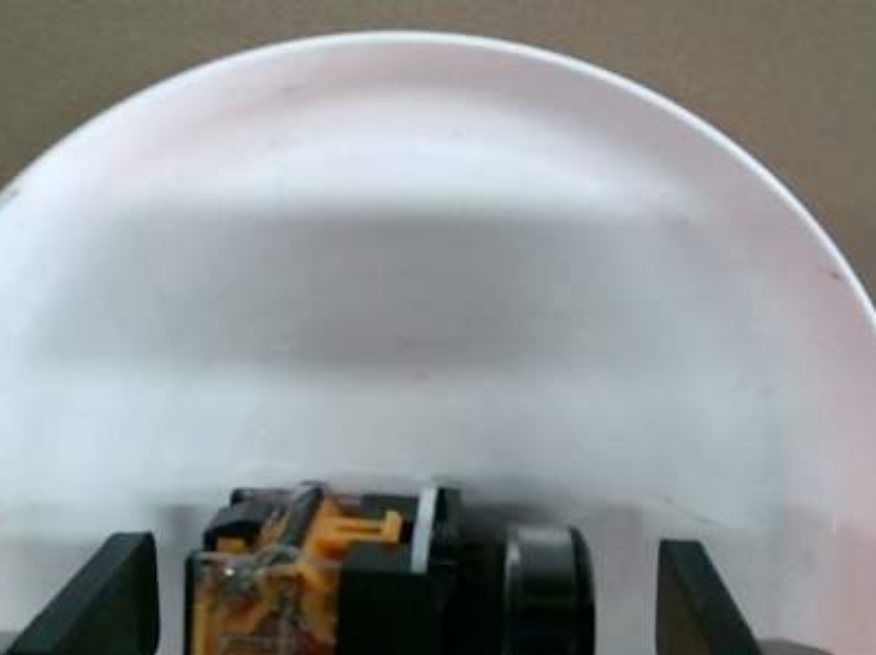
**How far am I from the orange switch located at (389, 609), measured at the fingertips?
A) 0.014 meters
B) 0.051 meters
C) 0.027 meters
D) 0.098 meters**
C

